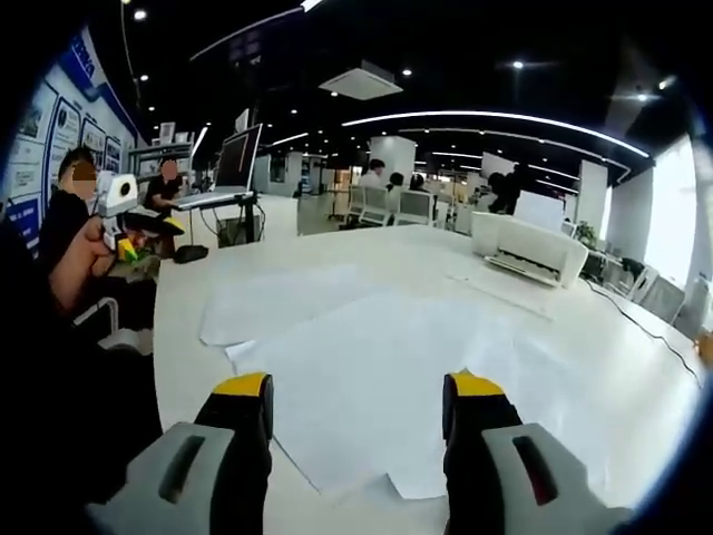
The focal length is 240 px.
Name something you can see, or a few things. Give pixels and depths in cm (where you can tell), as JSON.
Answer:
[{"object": "person", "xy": [78, 240]}, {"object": "printing papers", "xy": [412, 368], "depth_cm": 23.9}, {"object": "white worktop", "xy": [368, 251], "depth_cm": 64.7}, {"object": "printer", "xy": [526, 251], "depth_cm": 61.8}]

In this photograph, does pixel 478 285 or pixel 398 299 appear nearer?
pixel 398 299

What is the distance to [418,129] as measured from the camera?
15.844ft

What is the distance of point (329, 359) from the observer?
0.244 metres

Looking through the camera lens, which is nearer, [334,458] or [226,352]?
[334,458]

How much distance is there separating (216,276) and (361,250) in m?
0.386

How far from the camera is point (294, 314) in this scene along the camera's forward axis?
322mm

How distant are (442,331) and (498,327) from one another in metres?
0.106

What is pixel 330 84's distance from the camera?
8.581 feet

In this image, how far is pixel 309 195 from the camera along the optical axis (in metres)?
5.136

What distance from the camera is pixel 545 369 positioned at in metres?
0.217

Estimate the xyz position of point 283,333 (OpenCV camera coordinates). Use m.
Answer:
(-0.093, 0.079, 0.279)

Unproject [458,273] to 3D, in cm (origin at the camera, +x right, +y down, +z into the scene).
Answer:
(25.0, 0.7, 54.5)

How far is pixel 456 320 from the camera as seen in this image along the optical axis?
0.337 metres

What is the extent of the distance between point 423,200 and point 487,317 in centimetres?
247.6

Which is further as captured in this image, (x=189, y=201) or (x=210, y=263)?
(x=189, y=201)

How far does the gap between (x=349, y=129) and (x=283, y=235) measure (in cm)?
409.3

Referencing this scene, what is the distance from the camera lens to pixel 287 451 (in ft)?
0.444
